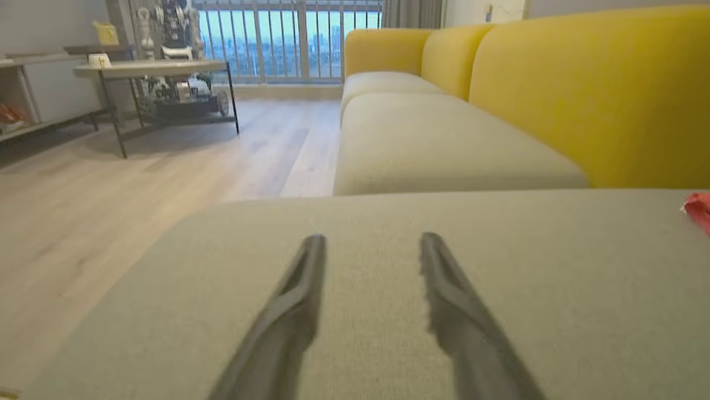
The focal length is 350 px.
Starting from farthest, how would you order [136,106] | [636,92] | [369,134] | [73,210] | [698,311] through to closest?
[136,106]
[73,210]
[369,134]
[636,92]
[698,311]

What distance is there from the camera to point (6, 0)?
2.12 m

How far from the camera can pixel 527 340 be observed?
0.861 ft

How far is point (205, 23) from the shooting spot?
3.78m

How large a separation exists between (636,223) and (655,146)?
38.0cm

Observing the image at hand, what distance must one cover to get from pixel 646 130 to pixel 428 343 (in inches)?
28.02

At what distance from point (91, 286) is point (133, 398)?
0.91m

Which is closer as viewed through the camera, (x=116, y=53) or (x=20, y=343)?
(x=20, y=343)

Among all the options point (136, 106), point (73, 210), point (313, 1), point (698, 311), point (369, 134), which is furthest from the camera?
point (313, 1)

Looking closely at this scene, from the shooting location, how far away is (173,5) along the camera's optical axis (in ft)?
8.33

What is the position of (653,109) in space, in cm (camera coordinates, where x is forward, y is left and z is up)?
(65.0, -58.8, 17.9)

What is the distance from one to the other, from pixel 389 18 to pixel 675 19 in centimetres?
327.8

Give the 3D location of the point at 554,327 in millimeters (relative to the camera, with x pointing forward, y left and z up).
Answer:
(271, -163, -104)

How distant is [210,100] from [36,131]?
1126 mm

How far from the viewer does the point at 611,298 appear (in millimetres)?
297

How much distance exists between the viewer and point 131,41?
9.760 feet

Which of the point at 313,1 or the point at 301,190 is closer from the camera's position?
the point at 301,190

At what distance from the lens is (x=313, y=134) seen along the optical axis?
2405 mm

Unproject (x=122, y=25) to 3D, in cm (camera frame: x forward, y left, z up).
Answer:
(294.3, 191.5, 144.0)

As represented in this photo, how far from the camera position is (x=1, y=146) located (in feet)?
7.07

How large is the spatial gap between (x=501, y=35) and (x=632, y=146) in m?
0.87

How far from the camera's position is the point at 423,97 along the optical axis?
149.7 centimetres

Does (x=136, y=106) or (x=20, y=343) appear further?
(x=136, y=106)
